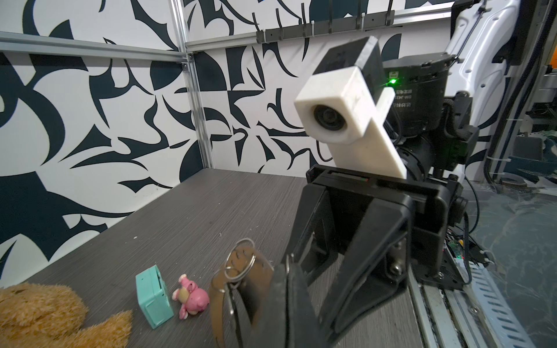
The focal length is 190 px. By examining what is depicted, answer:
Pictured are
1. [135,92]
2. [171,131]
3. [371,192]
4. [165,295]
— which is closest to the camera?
[371,192]

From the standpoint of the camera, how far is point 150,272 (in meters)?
0.311

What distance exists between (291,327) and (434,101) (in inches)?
7.13

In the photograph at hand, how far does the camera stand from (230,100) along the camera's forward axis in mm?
775

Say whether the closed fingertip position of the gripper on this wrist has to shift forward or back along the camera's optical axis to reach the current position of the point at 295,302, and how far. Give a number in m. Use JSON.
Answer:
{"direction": "back", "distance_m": 0.025}

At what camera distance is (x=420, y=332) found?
277mm

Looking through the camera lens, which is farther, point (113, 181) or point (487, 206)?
point (113, 181)

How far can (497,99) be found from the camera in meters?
0.543

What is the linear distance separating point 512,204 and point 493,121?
223 mm

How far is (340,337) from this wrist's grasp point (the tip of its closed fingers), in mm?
56

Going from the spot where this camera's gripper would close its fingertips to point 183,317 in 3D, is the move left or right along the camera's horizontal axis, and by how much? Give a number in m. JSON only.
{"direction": "left", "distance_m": 0.155}

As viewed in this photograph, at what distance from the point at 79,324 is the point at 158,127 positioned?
542mm

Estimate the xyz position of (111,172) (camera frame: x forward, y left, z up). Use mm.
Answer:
(553, 498, -17)

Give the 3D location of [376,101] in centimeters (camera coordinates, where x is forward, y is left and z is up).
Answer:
(10.4, -4.8, 3.2)

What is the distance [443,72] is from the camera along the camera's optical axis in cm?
14.9

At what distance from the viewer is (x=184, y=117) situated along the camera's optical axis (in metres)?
0.783

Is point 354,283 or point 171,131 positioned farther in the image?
point 171,131

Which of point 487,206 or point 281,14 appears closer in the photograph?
point 487,206

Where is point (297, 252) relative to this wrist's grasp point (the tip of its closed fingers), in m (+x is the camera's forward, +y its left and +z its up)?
(0.028, -0.008, 0.000)

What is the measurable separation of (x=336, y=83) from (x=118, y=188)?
27.98 inches

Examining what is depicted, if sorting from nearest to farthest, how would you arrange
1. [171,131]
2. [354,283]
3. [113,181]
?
[354,283]
[113,181]
[171,131]

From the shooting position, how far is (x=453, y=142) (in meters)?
0.201

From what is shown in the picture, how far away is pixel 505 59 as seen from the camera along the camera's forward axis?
30.2cm

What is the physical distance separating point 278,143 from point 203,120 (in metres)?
0.349

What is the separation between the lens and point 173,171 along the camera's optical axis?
74.8cm

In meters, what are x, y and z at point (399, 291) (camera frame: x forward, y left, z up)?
(0.130, -0.075, -0.078)

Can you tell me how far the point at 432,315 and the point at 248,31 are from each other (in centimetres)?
81.8
